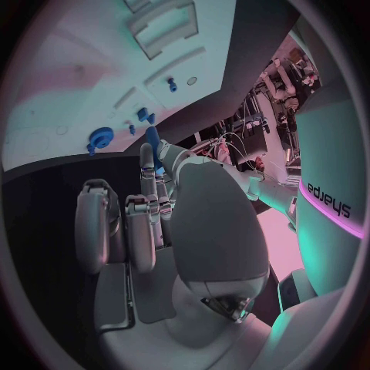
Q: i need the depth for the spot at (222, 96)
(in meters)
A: Approx. 0.304m
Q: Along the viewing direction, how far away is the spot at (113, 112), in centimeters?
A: Approx. 16.2cm
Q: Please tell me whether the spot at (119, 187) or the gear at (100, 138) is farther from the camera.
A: The spot at (119, 187)
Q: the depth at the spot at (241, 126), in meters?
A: Approx. 1.255m
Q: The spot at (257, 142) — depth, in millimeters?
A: Approx. 1217mm
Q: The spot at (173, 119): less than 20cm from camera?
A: No
